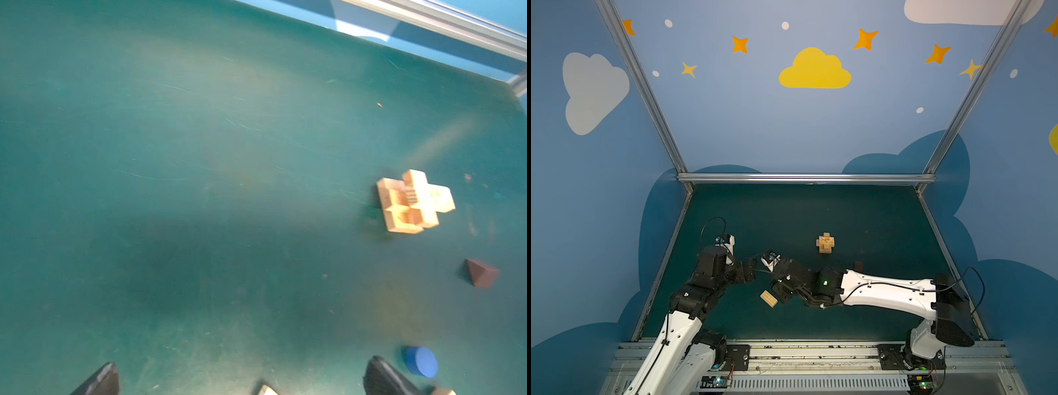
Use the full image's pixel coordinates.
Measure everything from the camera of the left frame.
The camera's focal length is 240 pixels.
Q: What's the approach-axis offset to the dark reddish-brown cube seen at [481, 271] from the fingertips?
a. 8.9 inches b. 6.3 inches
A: a
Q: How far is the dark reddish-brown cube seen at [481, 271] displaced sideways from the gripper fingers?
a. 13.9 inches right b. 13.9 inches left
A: a
